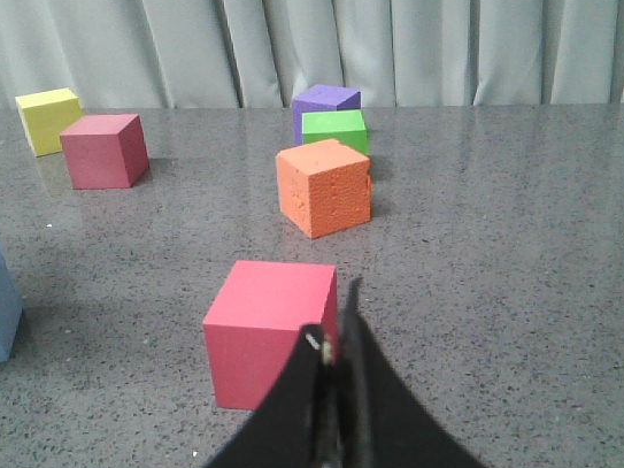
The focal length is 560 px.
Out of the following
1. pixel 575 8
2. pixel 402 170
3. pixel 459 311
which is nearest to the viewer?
pixel 459 311

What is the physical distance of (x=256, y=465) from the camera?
0.069 m

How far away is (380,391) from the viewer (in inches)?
3.38

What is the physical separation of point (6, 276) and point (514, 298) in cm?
35.0

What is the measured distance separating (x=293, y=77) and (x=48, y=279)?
1.516 ft

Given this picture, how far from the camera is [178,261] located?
0.462m

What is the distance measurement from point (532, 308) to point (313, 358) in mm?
325

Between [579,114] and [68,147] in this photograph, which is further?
[579,114]

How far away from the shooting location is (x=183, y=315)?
0.401 meters

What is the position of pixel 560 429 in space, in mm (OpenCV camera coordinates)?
(129, 101, 299)

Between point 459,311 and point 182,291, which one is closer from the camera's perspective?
point 459,311

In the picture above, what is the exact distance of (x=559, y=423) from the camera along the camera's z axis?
11.89 inches

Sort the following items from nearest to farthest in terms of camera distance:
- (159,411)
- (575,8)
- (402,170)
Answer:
(159,411) → (402,170) → (575,8)

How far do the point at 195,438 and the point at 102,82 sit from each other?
2.162 feet

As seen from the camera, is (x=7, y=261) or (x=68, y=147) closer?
(x=7, y=261)

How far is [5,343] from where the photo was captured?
37.4 cm

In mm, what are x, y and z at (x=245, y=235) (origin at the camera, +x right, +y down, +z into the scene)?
(-58, 1, 493)

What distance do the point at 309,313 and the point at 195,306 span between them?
137 mm

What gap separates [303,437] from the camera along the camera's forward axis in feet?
0.246

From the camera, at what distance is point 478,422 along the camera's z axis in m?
0.306

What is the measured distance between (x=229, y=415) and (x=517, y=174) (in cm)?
38.7

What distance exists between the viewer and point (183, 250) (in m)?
0.478

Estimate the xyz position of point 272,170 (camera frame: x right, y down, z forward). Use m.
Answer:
(-0.042, -0.068, 0.609)
